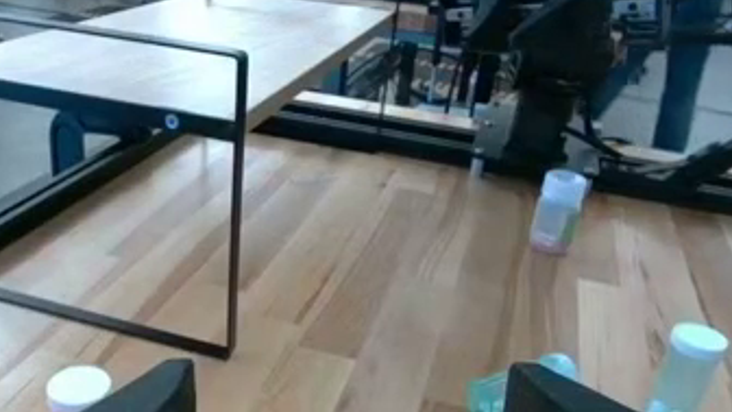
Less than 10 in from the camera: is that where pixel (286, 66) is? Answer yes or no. No
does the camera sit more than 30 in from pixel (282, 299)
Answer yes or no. No
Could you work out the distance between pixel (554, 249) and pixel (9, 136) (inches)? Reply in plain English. Straight-line distance, pixel (554, 249) to pixel (9, 136): 108.7 in.
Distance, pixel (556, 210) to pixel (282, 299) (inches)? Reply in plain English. distance from pixel (556, 210) to pixel (282, 299) is roughly 9.4 in
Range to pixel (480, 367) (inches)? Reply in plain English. The z-distance from the camera to pixel (480, 367) is 16.9 in.
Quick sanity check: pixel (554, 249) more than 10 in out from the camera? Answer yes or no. Yes
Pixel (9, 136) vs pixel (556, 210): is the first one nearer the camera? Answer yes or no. No
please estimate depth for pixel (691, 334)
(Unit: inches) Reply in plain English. Pixel (691, 334) is at a depth of 14.6 in.
